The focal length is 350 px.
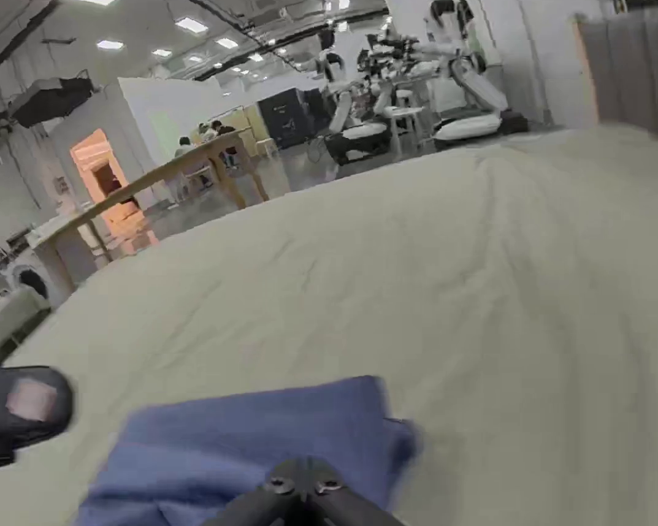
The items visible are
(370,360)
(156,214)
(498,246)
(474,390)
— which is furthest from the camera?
(156,214)

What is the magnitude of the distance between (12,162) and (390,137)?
7.826m

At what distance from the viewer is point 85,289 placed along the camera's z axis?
1.114 meters

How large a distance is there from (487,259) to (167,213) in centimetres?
675.2

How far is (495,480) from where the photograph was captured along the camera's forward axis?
0.165 metres

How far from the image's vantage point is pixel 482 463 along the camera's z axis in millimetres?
178

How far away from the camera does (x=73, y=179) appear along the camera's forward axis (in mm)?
6441

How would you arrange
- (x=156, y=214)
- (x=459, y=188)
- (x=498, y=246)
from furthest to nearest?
(x=156, y=214) → (x=459, y=188) → (x=498, y=246)

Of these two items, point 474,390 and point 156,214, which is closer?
point 474,390

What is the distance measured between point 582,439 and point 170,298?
2.182ft

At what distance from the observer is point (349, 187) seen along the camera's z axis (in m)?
0.929

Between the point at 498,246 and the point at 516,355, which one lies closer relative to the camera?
the point at 516,355

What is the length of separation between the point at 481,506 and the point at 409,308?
21.8 cm

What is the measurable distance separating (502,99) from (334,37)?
6.829ft

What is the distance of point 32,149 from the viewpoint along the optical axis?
17.972 ft

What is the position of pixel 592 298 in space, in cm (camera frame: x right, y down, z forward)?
(25.1, 2.3, 27.1)

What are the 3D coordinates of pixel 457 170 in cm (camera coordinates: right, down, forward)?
(30.2, -22.5, 77.9)

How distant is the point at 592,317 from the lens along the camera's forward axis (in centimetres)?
25.1

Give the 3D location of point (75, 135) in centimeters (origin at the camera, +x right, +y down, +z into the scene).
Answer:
(-543.6, -303.8, 605.1)

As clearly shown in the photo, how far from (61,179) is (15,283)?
5682 millimetres

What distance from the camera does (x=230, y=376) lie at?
0.343 meters

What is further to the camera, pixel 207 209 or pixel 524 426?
pixel 207 209

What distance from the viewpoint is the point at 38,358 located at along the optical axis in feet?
2.123
